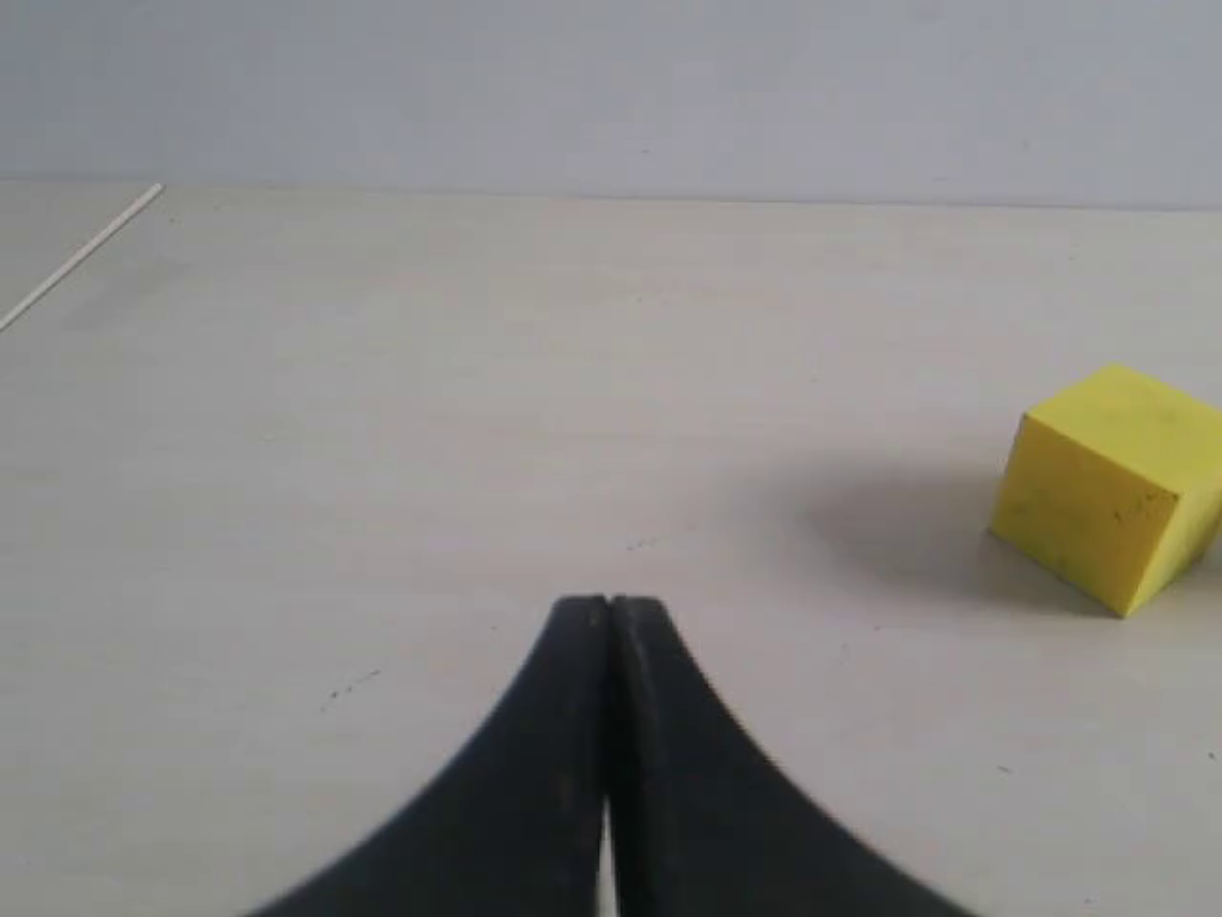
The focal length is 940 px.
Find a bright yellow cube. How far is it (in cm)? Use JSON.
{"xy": [1112, 488], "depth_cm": 33.4}
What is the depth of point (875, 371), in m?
0.486
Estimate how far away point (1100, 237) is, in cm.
61.4
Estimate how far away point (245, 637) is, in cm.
34.2
